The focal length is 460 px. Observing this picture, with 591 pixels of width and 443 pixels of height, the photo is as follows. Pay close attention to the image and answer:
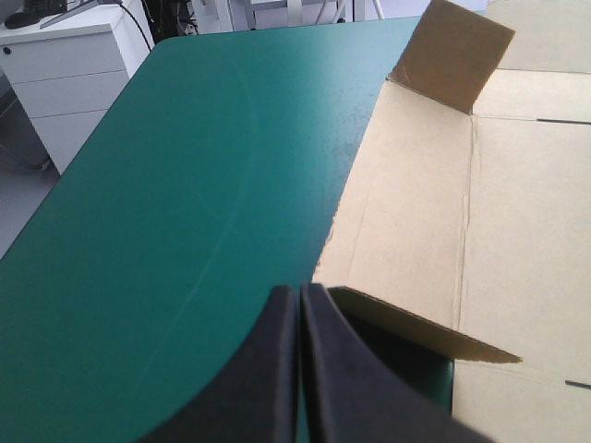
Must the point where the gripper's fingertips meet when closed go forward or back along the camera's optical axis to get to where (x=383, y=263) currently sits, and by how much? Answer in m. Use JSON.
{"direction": "forward", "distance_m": 0.197}

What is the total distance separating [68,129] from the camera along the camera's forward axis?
174.9cm

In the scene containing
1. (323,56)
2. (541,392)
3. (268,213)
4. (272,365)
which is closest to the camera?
(272,365)

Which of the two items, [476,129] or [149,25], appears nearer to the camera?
[476,129]

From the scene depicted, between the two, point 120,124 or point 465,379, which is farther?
point 120,124

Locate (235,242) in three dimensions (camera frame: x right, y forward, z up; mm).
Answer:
(-47, 380, -36)

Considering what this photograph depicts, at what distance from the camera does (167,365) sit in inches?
11.85

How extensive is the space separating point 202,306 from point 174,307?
0.02 m

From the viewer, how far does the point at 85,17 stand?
1575 millimetres

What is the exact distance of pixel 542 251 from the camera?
1.111 ft

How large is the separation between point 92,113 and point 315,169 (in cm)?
150.7

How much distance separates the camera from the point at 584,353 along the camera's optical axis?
277mm

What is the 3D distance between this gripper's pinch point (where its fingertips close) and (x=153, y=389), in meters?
0.21

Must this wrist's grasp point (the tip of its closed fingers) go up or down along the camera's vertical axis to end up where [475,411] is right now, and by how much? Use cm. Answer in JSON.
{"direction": "down", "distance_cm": 8.8}

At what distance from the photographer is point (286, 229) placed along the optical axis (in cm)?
38.4

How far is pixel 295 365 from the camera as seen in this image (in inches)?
3.82

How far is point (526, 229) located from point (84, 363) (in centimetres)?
33.4

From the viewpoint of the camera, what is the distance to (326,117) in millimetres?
515

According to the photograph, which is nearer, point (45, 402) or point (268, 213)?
point (45, 402)

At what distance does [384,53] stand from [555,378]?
0.47m

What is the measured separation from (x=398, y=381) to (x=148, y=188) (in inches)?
16.05

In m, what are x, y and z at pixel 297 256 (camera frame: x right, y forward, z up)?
(0.005, 0.361, -0.046)

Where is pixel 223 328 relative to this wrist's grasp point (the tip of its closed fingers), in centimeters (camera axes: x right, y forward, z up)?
(-4.9, 19.8, -5.9)

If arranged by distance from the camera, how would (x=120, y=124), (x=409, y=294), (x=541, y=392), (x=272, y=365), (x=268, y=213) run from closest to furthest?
(x=272, y=365) < (x=541, y=392) < (x=409, y=294) < (x=268, y=213) < (x=120, y=124)

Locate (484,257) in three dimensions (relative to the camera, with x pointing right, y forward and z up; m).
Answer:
(0.142, 0.338, -0.044)

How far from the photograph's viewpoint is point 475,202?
1.241ft

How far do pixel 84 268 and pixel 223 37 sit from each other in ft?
1.56
